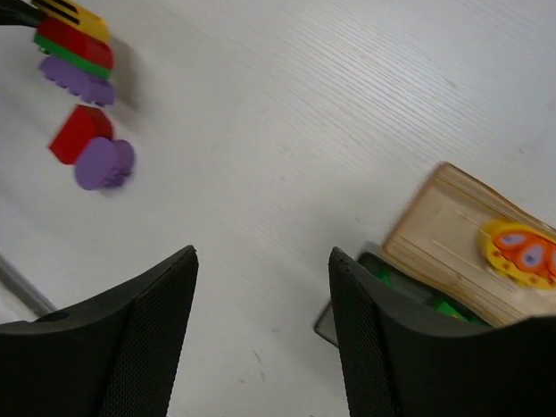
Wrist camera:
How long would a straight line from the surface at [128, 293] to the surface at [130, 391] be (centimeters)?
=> around 2.4cm
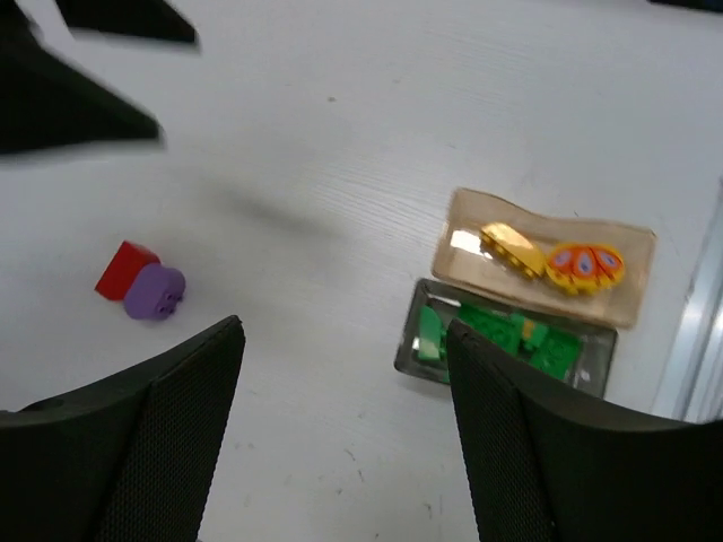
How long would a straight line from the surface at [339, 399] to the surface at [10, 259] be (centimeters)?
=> around 45.4cm
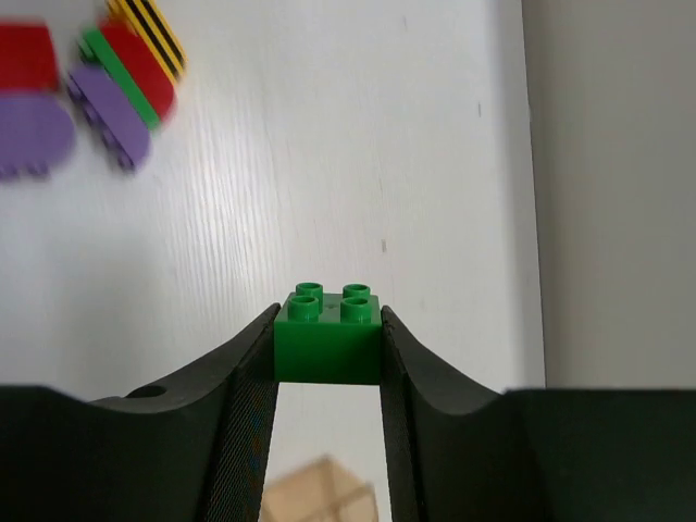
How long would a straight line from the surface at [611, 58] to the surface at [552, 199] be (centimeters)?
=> around 15.0cm
